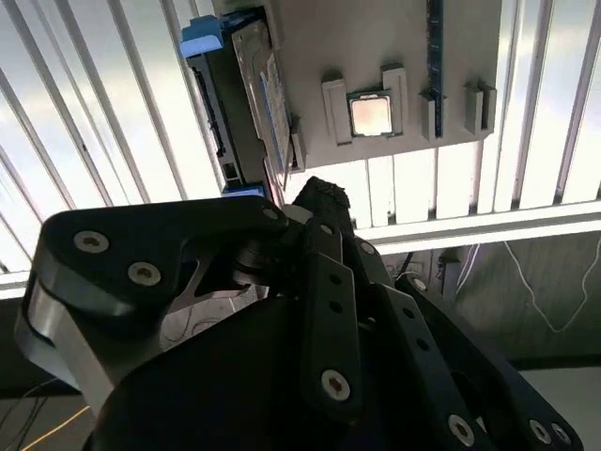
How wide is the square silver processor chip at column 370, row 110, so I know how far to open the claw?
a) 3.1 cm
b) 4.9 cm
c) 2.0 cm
a

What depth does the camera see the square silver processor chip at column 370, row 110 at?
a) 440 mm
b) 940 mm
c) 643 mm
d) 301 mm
d

